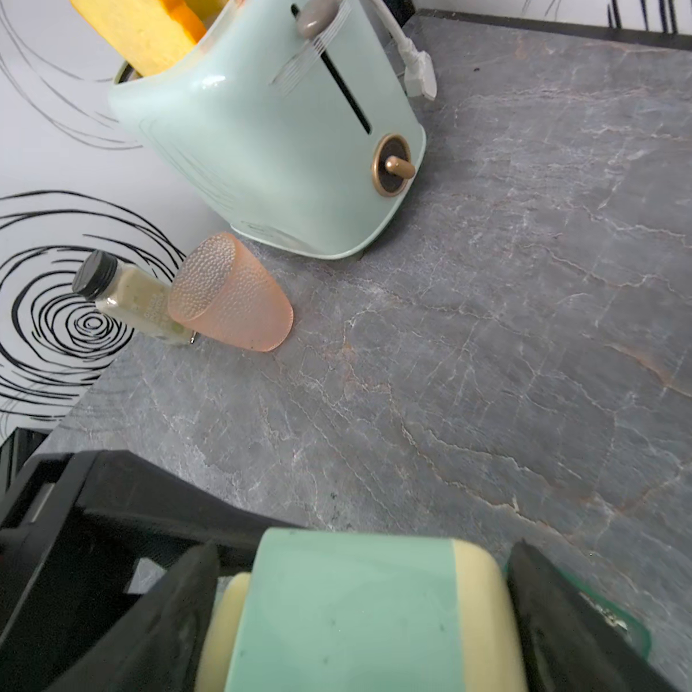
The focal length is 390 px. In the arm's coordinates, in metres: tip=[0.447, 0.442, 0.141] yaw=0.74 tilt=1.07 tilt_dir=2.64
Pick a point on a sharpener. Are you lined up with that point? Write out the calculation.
Sharpener: pixel (346, 623)
Going straight down, the gripper lands at: (364, 565)
Offset right in the picture ≈ 0.001 m
Offset up in the picture ≈ -0.011 m
Picture right, in the arm's axes = (cos(yaw), sin(yaw)) = (cos(0.74), sin(0.74)) = (0.738, 0.674)
Picture up, in the arm's axes = (-sin(yaw), cos(yaw)) = (-0.674, 0.738)
Move = offset right * picture right + offset up * picture up = 0.001 * (0.738, 0.674) + (-0.011) * (-0.674, 0.738) = (0.008, -0.007) m
New position = tip + move = (0.447, 0.442) + (0.008, -0.007) = (0.455, 0.435) m
Length of the move = sqrt(0.008^2 + (-0.007)^2) = 0.011 m
Lined up (within 0.02 m)? 0.011 < 0.02, so yes
